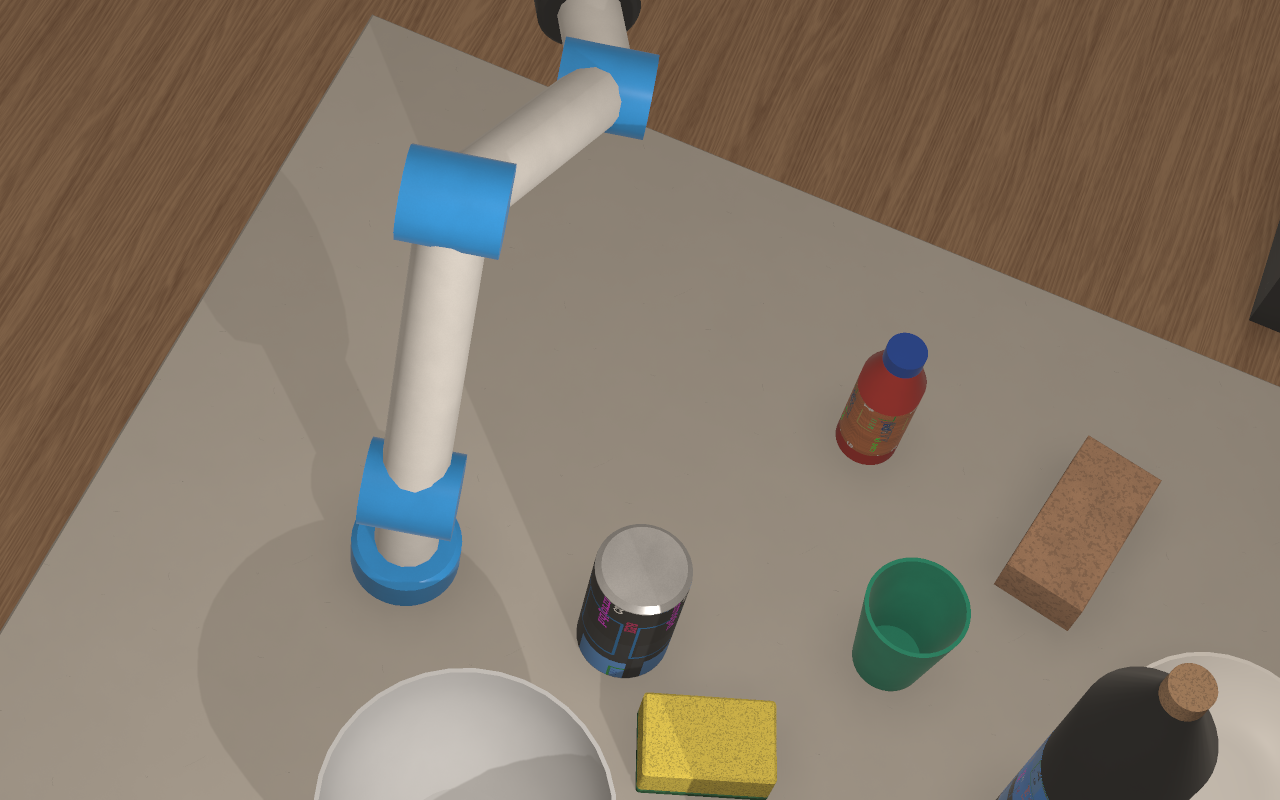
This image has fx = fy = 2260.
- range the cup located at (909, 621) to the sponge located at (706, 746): 0.2 m
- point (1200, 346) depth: 2.6 m
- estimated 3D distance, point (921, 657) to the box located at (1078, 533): 0.2 m
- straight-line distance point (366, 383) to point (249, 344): 0.1 m
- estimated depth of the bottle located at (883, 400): 1.6 m
